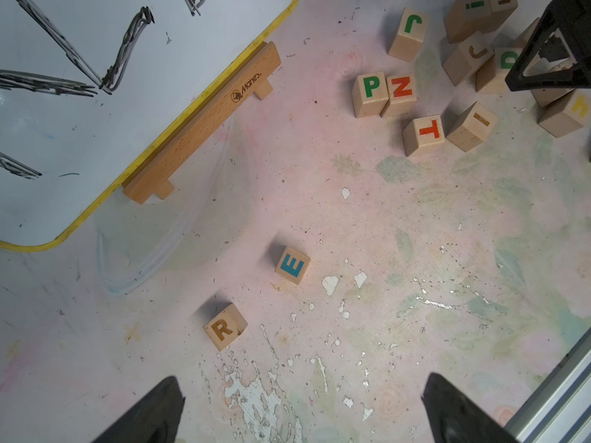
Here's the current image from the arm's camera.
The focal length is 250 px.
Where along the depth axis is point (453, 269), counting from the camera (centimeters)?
27.7cm
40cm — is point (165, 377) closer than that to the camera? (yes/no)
yes
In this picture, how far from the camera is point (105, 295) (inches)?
11.1in
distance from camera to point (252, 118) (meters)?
0.295m
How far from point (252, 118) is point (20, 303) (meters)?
0.328m
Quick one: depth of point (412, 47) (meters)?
0.276m
